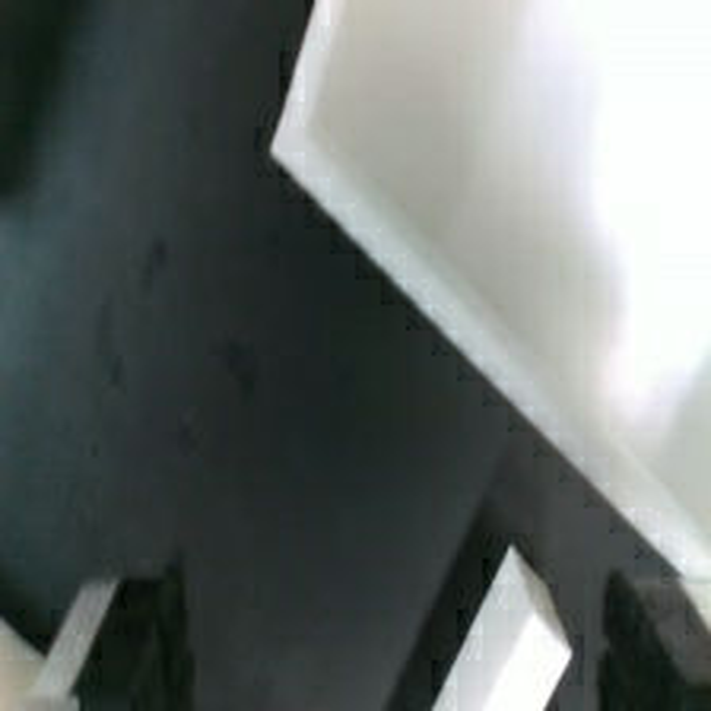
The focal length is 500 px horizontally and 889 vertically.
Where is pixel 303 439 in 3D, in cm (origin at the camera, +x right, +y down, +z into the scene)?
(-2.6, 2.2, 22.3)

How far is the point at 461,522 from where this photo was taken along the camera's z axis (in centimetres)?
23.0

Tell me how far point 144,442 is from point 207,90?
91mm

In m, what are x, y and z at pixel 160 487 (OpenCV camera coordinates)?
(-0.090, 0.035, 0.225)

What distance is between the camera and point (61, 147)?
0.20 metres

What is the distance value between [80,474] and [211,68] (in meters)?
0.12

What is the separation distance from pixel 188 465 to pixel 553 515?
0.17m

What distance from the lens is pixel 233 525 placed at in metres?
0.23

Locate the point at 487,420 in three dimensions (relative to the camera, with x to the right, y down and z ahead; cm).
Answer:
(5.6, 1.8, 22.2)

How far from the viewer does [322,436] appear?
8.76 inches

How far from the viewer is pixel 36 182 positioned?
0.20 metres

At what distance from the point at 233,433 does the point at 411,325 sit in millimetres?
83

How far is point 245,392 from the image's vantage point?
0.718ft

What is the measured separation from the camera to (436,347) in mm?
217

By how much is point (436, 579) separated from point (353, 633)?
4.2 cm

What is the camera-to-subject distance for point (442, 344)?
0.710 feet

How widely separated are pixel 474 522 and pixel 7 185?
0.698ft

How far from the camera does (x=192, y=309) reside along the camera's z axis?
8.36 inches
